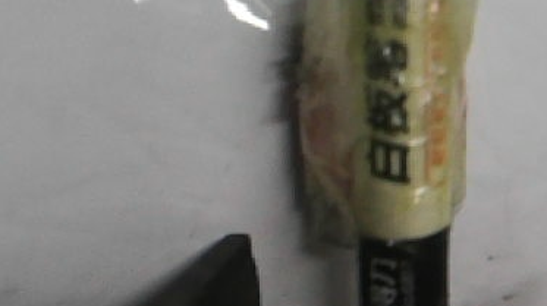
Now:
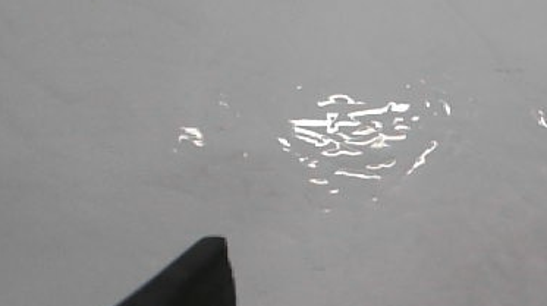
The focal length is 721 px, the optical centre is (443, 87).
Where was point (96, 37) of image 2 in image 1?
out of view
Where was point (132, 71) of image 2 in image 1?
out of view
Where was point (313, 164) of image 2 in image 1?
out of view
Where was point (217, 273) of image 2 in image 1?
on the gripper
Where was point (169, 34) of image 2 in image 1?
out of view
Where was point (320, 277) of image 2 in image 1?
out of view
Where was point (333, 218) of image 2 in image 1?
out of view
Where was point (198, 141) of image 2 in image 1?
out of view
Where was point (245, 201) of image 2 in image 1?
out of view
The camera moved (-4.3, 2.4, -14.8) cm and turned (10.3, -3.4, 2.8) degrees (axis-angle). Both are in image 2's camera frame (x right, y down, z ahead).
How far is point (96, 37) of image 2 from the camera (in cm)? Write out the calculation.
Match in image 1: out of view, so can't triangulate
Estimated depth: about 21.0 cm
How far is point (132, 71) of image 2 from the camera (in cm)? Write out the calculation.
Match in image 1: out of view, so can't triangulate
Estimated depth: about 21.3 cm
